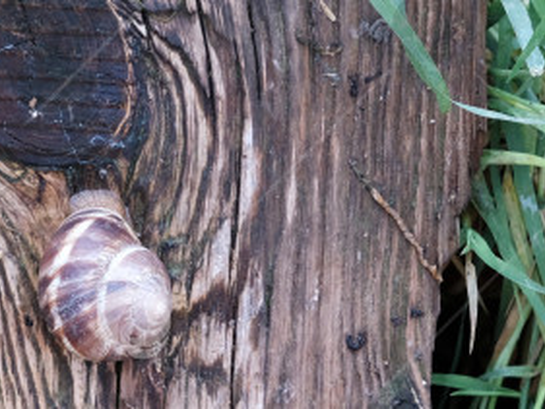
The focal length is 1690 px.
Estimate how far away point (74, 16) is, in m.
0.389
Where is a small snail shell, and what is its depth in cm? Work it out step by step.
Location: (103, 283)
Edge pixels: (76, 194), (125, 357)
Apparent size = sqrt((125 - 76)**2 + (357 - 194)**2) = 170 px
Actual size ~ 3.8 cm
Depth = focal length * actual size / apparent size = 1690 * 3.8 / 170 = 37.8 cm
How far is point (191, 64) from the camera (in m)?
0.399
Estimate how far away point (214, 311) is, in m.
0.406
